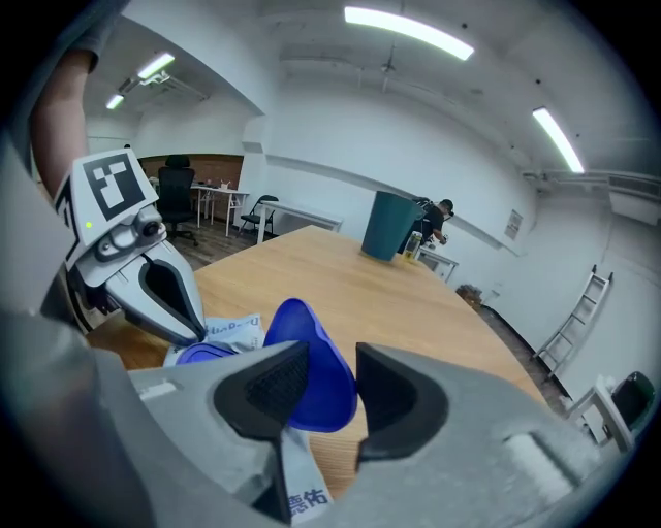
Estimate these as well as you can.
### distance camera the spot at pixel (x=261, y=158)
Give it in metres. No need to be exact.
2.11 metres

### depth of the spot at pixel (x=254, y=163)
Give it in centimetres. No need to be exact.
214 centimetres

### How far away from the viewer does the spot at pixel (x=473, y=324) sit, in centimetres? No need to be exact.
35 centimetres

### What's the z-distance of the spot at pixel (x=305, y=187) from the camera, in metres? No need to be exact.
2.36 metres

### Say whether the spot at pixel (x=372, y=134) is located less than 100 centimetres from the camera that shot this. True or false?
False

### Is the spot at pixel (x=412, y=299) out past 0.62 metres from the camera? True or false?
False

